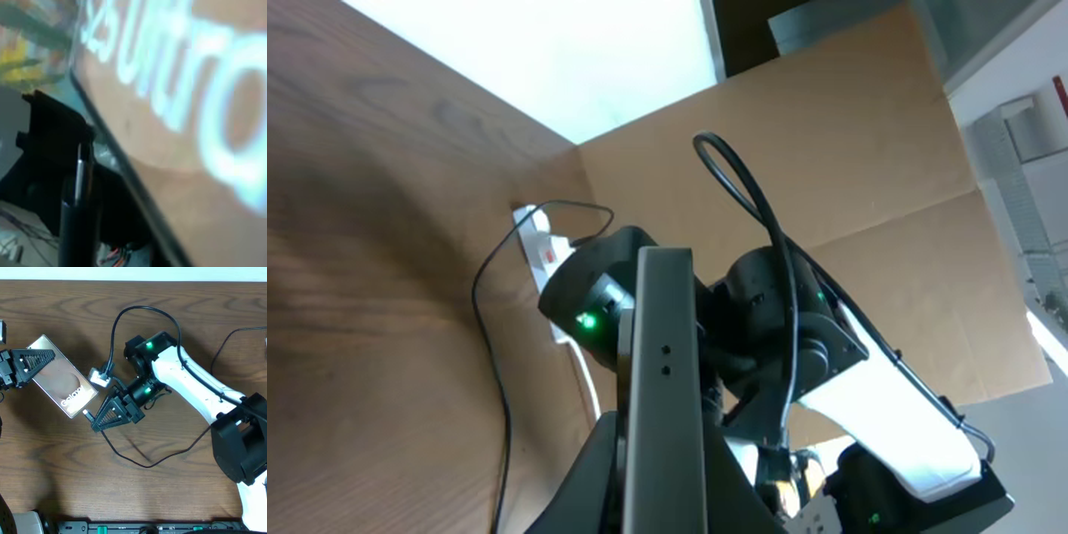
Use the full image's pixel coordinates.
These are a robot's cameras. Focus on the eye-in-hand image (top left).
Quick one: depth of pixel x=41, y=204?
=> 29.8cm from the camera.
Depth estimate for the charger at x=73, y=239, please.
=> The camera is 7.7cm from the charger at x=73, y=239.
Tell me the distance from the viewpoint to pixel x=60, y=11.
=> The camera is 101.1cm from pixel x=60, y=11.
